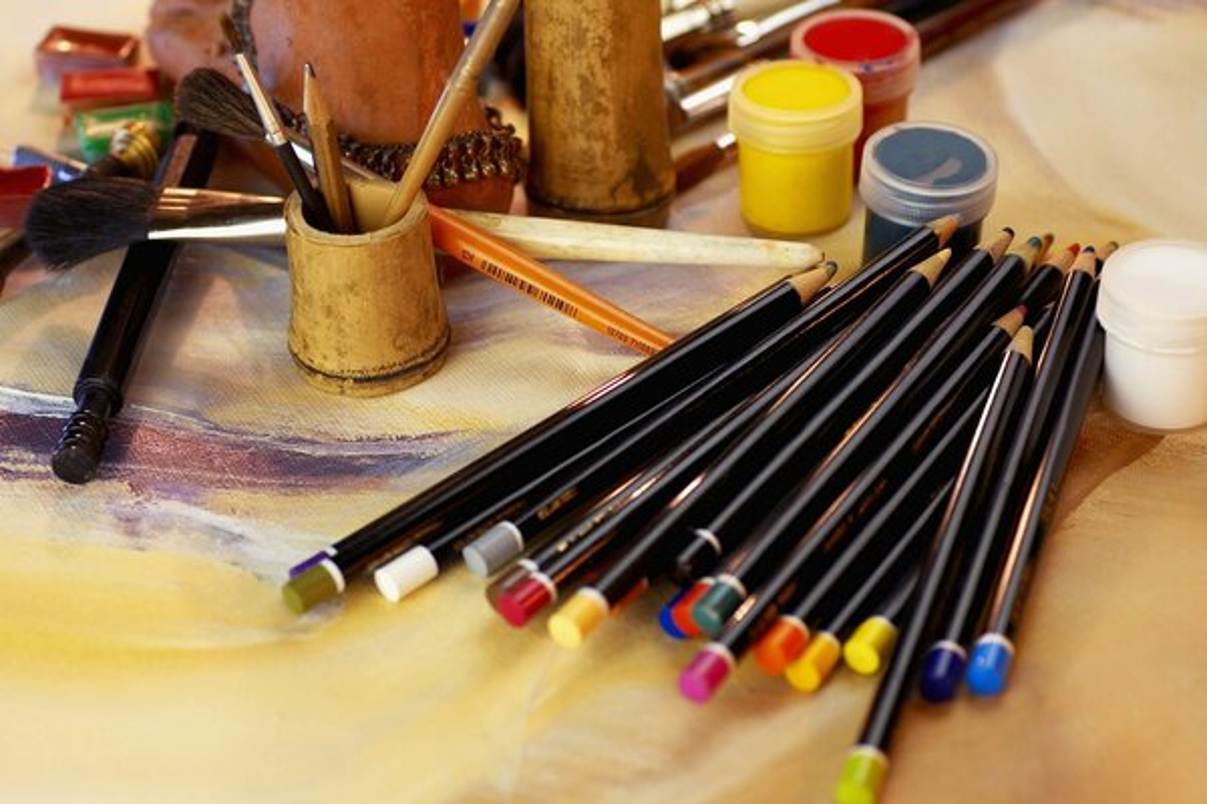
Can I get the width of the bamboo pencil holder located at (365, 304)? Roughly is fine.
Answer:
0.04 meters
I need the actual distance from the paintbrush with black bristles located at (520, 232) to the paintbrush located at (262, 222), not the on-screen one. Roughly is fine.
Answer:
0.07 meters
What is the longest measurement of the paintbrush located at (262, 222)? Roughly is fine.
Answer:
0.20 meters
